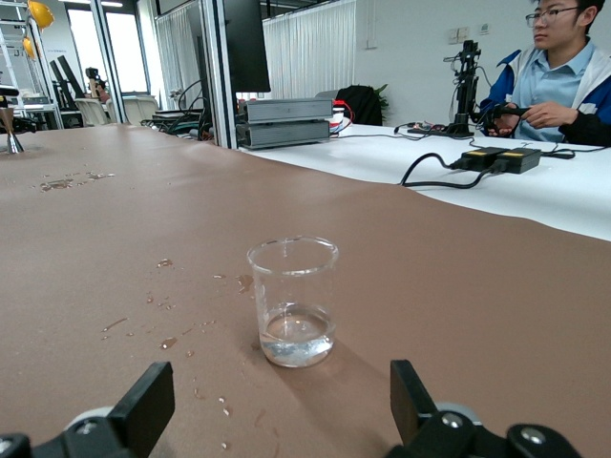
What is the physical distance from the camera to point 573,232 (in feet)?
1.300

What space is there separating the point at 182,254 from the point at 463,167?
53.5cm

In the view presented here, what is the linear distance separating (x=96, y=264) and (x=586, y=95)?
4.663 ft

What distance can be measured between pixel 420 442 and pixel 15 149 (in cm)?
126.4

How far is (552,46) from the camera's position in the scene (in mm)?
1210

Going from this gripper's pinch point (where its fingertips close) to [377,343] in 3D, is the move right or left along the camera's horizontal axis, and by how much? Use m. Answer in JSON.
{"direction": "right", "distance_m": 0.053}

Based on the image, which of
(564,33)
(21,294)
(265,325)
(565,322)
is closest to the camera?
(265,325)

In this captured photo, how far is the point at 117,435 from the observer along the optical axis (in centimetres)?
10.5

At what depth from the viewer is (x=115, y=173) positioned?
2.354ft

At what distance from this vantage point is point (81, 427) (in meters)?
0.101

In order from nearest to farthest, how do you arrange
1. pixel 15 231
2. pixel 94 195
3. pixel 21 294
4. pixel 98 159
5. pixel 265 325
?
pixel 265 325, pixel 21 294, pixel 15 231, pixel 94 195, pixel 98 159

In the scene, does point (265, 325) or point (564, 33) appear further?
point (564, 33)

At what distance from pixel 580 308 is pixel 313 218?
265mm

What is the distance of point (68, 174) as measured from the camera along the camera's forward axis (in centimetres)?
72.2

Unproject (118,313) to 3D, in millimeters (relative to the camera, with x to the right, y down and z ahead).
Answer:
(-135, 59, 262)

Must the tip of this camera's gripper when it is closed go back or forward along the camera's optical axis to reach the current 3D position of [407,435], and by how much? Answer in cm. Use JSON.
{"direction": "back", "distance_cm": 4.0}

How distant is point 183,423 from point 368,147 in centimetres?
86.6

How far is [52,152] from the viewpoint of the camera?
100.9 centimetres

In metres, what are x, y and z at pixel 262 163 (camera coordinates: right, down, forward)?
(-0.091, -0.134, 0.740)

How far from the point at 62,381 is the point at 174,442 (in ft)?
0.278

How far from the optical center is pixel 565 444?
0.304 ft

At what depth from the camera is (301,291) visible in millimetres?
195

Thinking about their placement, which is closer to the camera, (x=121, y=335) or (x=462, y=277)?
(x=121, y=335)

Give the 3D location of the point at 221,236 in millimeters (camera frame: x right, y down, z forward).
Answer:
(-91, 6, 392)

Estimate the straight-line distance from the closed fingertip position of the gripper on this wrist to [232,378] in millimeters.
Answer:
52

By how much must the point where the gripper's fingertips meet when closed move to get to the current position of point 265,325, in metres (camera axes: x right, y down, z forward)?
(-0.012, -0.007, 0.042)

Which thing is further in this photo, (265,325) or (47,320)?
(47,320)
